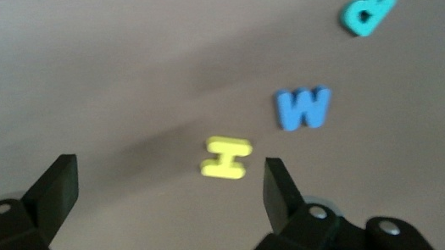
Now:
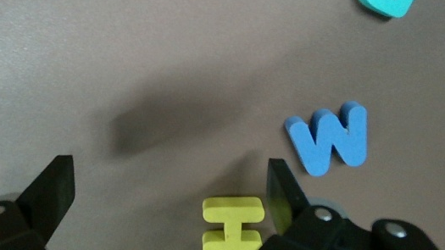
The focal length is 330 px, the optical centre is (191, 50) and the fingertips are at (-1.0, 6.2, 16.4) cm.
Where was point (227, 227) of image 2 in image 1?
[222, 157]
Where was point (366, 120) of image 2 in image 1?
[329, 98]
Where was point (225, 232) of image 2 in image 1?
[220, 160]
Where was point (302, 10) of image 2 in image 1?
[304, 19]
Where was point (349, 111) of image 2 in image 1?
[319, 91]
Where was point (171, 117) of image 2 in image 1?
[198, 75]
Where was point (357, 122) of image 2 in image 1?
[323, 99]
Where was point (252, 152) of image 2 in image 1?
[248, 109]
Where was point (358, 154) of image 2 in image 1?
[319, 120]
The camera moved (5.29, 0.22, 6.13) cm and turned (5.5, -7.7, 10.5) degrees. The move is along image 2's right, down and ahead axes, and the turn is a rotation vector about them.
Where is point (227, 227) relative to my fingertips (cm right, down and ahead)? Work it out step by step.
Same point in image 1: (222, 157)
Lens distortion: small
Without the rotation = (222, 157) rotated by (-5.5, 7.7, -10.5) degrees = (293, 184)
Shift in x = 293 - 227 = 66 px
Pixels from centre = 293 - 191 = 102 px
Depth = (focal length * move right - pixels from centre * move ahead) / shift = (330 * 5.29 - 102 * 6.13) / 66 = (1745.7 - 625.26) / 66 = 1120.44 / 66 = 17.0 cm
Right of the camera = (x - centre x) * depth / focal length = (227 - 191) * 17.0 / 330 = 1.9 cm
Down from the camera = (y - centre y) * depth / focal length = (227 - 50) * 17.0 / 330 = 9.1 cm
From the fingertips = (right, down, depth) - fingertips = (1.9, 9.1, 17.0) - (-1.0, 6.2, 16.4) = (2.9, 2.9, 0.6) cm
Between the fingers? no
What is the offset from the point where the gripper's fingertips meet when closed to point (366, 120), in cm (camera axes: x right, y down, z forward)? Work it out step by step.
Same point in image 1: (329, 98)
Lens distortion: small
Without the rotation = (329, 98) rotated by (-5.5, 7.7, -10.5) degrees = (397, 103)
Shift in x = 397 - 366 = 31 px
Pixels from centre = 397 - 191 = 206 px
Depth = (focal length * move right - pixels from centre * move ahead) / shift = (330 * 5.29 - 206 * 6.13) / 31 = (1745.7 - 1262.78) / 31 = 482.92 / 31 = 15.6 cm
Right of the camera = (x - centre x) * depth / focal length = (366 - 191) * 15.6 / 330 = 8.3 cm
Down from the camera = (y - centre y) * depth / focal length = (120 - 50) * 15.6 / 330 = 3.3 cm
From the fingertips = (right, down, depth) - fingertips = (8.3, 3.3, 15.6) - (-1.0, 6.2, 16.4) = (9.3, -2.9, -0.8) cm
Between the fingers? no
